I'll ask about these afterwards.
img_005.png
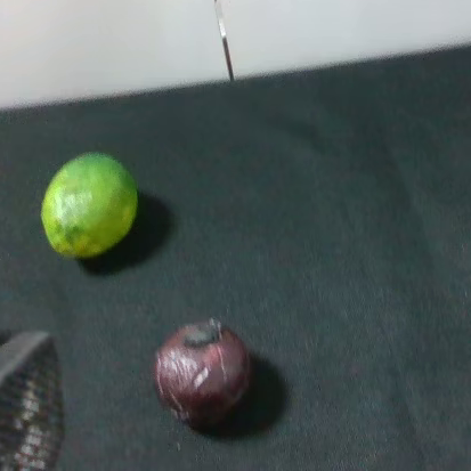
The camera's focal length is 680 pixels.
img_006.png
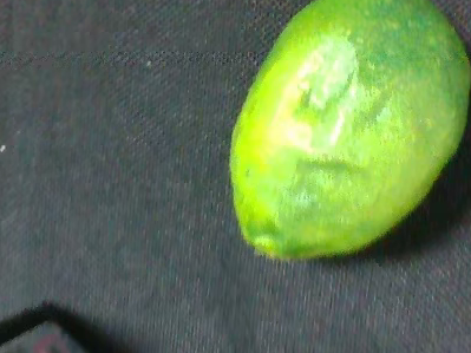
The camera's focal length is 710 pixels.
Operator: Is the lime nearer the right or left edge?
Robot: right
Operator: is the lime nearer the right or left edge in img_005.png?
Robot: left
